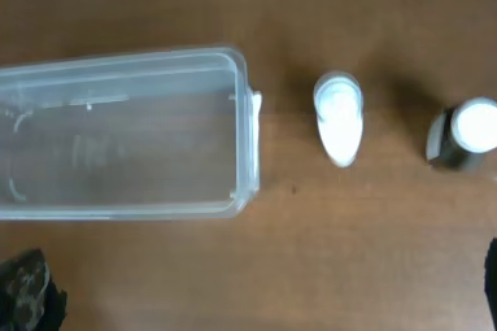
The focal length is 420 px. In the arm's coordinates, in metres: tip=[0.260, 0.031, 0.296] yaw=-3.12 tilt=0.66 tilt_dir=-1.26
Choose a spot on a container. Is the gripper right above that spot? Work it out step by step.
Container: at (112, 138)
Where the gripper would land: (323, 222)
Offset right in the image ≈ -0.224 m
Offset up in the image ≈ 0.084 m
Image right, in the arm's axes = (cos(yaw), sin(yaw)) = (cos(-3.12), sin(-3.12)) = (-1.000, -0.022)
Image up, in the arm's axes = (-sin(yaw), cos(yaw)) = (0.022, -1.000)
Move = offset right × image right + offset up × image up = -0.224 × (-1.000, -0.022) + 0.084 × (0.022, -1.000) = (0.226, -0.079) m
Goal = tip + move = (0.260, 0.031) + (0.226, -0.079) = (0.486, -0.048) m
Distance to move = √(0.226² + (-0.079)²) = 0.239 m
Lined up (within 0.02 m)? 0.239 ≥ 0.02, so no
